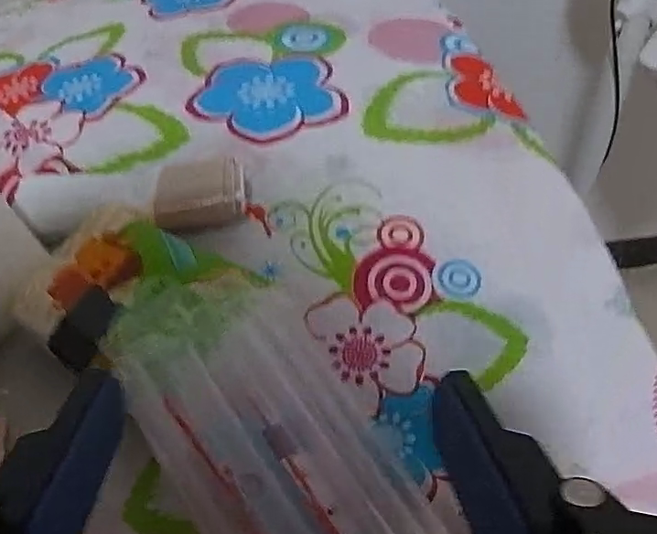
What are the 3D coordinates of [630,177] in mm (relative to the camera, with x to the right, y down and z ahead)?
(549, -152, 908)

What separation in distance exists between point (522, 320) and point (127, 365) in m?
0.121

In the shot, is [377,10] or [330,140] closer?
[330,140]

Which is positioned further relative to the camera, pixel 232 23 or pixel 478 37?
pixel 478 37

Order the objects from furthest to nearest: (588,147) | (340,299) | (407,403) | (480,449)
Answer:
1. (588,147)
2. (340,299)
3. (407,403)
4. (480,449)

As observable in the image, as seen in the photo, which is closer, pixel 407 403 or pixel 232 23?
pixel 407 403

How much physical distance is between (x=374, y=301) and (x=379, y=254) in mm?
21

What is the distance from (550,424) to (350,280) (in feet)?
0.263

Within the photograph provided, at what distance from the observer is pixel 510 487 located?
0.258 ft

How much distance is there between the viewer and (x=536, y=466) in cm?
8.3

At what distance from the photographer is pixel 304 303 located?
182 mm

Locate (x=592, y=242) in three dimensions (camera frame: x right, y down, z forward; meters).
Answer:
(0.100, -0.008, 0.197)

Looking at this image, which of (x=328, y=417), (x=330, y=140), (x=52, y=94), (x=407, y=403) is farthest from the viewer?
(x=52, y=94)

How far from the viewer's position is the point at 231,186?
19.8 centimetres

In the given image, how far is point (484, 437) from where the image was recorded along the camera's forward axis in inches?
3.55

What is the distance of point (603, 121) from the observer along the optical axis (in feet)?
2.093

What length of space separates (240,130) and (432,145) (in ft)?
0.283

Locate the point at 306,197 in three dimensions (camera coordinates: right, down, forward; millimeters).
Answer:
(-9, -27, 217)

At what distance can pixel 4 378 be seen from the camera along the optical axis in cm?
16.1

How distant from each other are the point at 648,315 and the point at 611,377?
41.58 inches

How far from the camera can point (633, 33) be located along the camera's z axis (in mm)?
522

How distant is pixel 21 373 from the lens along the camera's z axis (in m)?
0.163

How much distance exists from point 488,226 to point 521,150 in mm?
54
